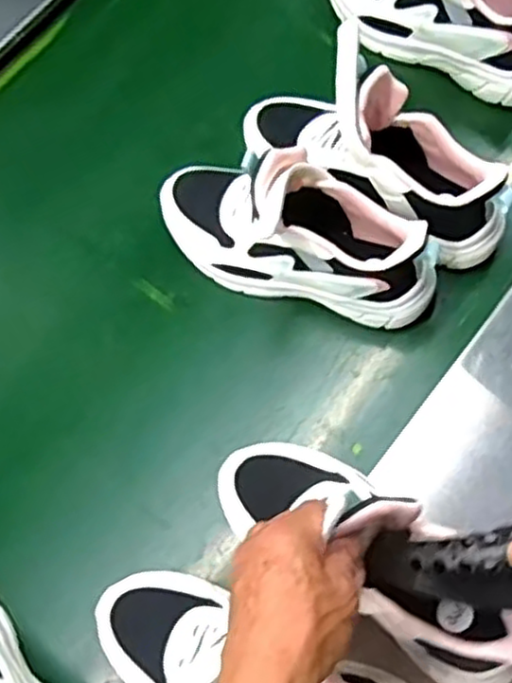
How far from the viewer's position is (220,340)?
0.685 meters

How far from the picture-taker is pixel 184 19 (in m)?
0.788

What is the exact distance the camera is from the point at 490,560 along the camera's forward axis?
1.311 ft

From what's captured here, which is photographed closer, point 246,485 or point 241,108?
point 246,485

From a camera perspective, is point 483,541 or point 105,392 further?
point 105,392

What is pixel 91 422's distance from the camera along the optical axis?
678 millimetres

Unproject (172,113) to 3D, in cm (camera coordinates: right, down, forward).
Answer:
(-7.8, -22.4, 75.7)

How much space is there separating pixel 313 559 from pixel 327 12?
607 mm

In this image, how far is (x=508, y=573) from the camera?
0.399 metres

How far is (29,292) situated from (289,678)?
0.497m

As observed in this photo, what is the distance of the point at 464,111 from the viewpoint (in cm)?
75.5

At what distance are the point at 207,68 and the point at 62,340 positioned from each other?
0.310 metres

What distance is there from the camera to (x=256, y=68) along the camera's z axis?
757 millimetres

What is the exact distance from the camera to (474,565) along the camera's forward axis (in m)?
0.403

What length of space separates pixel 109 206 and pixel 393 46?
0.330 metres

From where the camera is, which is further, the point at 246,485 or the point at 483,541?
the point at 246,485

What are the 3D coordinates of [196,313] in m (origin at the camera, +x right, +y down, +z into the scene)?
(-0.053, -0.024, 0.697)

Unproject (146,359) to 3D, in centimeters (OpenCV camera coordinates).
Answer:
(-9.9, 2.0, 69.0)

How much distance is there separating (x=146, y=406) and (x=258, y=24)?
413 mm

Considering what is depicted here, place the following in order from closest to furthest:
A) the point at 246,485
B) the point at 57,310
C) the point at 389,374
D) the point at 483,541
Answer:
the point at 483,541 < the point at 246,485 < the point at 389,374 < the point at 57,310

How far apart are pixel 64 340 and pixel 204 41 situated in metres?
0.337

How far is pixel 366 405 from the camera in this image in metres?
0.642

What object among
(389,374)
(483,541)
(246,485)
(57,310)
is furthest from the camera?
(57,310)
